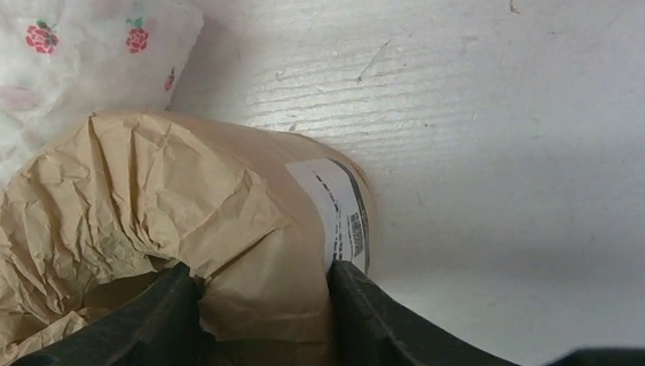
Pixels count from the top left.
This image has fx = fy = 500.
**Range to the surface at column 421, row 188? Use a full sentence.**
Seen from the camera, the surface at column 421, row 188 lies at a depth of 8.6 in.

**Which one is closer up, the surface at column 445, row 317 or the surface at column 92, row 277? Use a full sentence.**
Of the surface at column 92, row 277 and the surface at column 445, row 317, the one nearer the lens is the surface at column 92, row 277.

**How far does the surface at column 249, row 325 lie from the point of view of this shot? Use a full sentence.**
The distance from the camera to the surface at column 249, row 325 is 4.5 in.

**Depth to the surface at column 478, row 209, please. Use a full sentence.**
The z-distance from the camera to the surface at column 478, row 209 is 8.4 in.

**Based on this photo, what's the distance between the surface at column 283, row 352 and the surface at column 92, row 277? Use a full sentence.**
Measured point to point, the surface at column 283, row 352 and the surface at column 92, row 277 are 2.2 in apart.

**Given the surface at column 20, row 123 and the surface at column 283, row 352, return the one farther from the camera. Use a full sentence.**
Of the surface at column 20, row 123 and the surface at column 283, row 352, the more remote from the camera is the surface at column 20, row 123.

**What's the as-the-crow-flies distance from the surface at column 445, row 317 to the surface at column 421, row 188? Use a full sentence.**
The 3D distance between the surface at column 445, row 317 and the surface at column 421, row 188 comes to 2.2 in.

